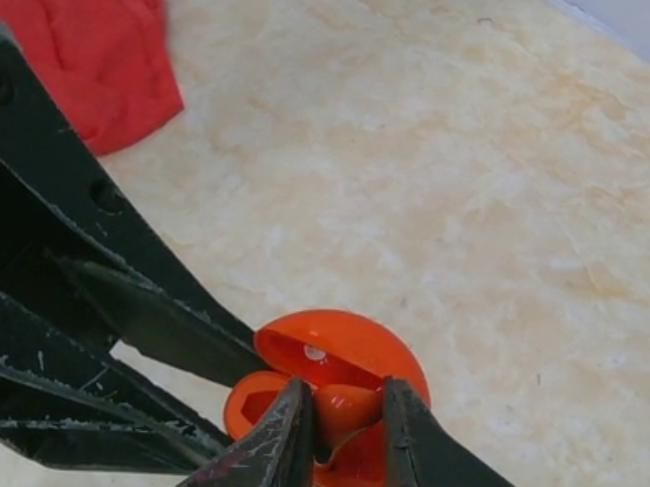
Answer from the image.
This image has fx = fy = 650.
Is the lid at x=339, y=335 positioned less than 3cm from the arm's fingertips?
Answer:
yes
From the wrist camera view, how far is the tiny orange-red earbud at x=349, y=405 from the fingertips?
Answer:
0.6cm
